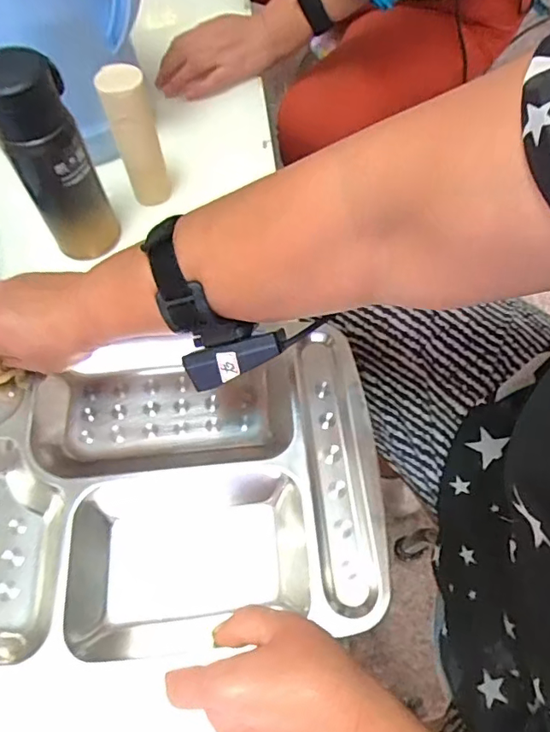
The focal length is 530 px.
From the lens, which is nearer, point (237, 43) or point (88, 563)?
point (88, 563)

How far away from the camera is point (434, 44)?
2.610 ft

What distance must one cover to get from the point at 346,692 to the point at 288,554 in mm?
103

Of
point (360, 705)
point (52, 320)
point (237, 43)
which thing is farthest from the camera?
point (237, 43)

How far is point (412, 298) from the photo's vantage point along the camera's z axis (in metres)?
0.29

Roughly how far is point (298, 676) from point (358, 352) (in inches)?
10.94

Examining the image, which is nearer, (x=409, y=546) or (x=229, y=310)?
(x=229, y=310)

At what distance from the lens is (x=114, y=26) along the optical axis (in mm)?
481

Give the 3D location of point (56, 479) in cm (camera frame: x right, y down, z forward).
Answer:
(-16.1, 8.4, 38.9)

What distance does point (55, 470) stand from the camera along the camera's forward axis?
0.40m

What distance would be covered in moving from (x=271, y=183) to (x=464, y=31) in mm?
693

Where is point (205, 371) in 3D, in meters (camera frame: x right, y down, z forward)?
(-0.048, 0.004, 0.362)

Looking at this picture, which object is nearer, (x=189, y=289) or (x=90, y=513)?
(x=189, y=289)

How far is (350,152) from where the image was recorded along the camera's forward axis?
261 millimetres

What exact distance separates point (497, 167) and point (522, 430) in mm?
146

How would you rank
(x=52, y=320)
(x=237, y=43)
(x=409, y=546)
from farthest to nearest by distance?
(x=409, y=546) → (x=237, y=43) → (x=52, y=320)

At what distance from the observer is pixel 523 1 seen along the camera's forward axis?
0.78 metres

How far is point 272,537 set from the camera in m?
0.38

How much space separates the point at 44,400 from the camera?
0.42m

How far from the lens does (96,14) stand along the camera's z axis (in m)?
0.47

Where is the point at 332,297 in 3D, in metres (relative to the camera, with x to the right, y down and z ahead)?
(0.033, -0.040, 0.306)

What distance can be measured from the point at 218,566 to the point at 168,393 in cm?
14.7
